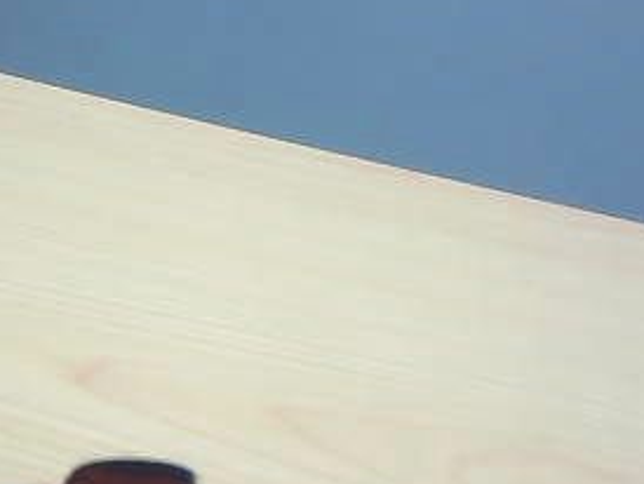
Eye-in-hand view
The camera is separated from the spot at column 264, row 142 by 51.1cm.
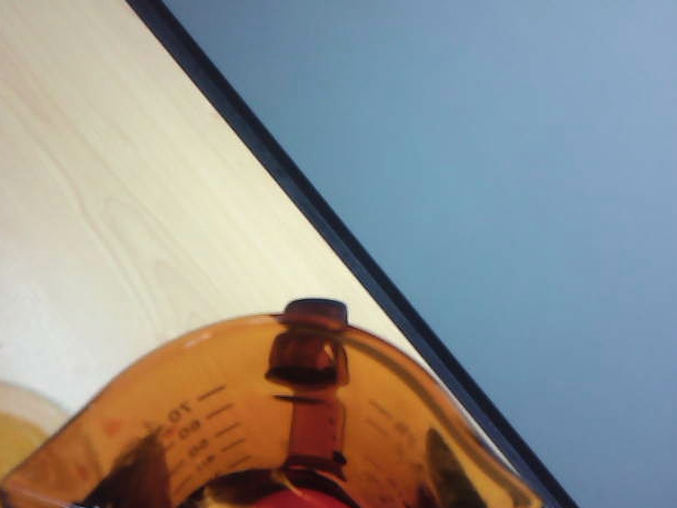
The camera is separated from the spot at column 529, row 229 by 157.6cm.
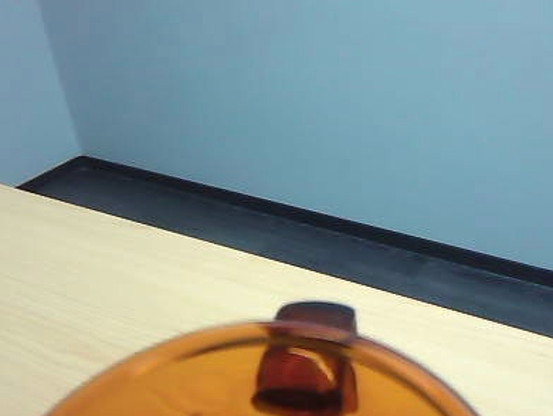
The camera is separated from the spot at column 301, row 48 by 182.4cm.
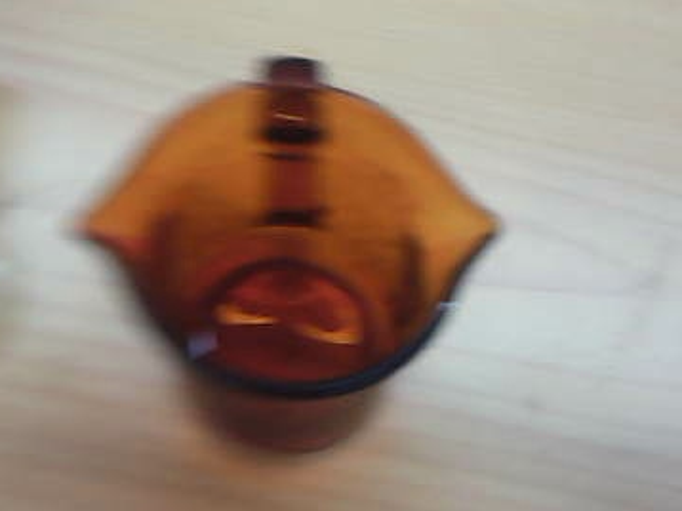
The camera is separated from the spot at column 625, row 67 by 23.9cm.
